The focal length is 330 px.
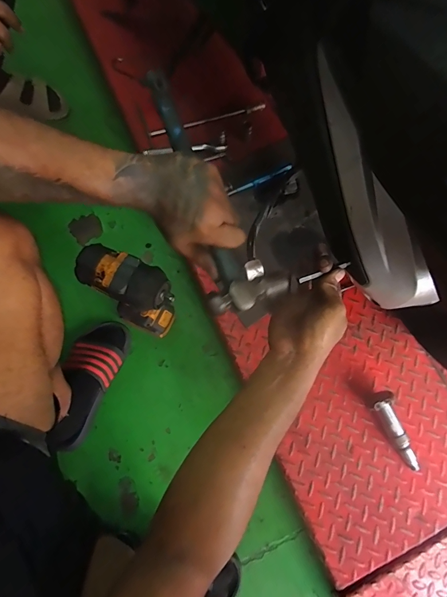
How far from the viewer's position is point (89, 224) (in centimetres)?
88.3

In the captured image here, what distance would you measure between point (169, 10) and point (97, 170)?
0.585 meters

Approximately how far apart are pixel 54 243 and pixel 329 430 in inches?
31.17

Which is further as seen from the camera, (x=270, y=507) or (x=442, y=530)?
(x=270, y=507)

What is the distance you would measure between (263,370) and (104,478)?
511mm

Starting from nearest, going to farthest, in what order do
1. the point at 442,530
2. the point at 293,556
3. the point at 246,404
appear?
the point at 246,404
the point at 442,530
the point at 293,556

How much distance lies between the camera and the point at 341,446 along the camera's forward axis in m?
0.590

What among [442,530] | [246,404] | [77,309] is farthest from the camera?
[77,309]

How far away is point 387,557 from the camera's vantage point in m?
0.538

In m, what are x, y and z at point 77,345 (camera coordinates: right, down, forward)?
(-0.316, 0.102, 0.724)

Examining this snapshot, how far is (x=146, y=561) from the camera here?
321mm

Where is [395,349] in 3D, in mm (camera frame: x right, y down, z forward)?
(334, 100, 650)

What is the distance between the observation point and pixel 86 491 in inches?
26.61

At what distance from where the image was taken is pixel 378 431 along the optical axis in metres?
0.606

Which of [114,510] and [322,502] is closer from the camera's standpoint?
[322,502]

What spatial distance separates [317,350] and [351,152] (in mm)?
215

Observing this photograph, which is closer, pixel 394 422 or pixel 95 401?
pixel 394 422

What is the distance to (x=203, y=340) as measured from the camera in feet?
2.583

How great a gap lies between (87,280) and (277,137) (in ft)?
1.920

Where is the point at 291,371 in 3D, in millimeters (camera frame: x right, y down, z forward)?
(73, 78, 359)

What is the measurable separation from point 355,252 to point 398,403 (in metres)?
0.377

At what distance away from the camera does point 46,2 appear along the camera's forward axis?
1168mm

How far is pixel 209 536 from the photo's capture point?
1.042 ft
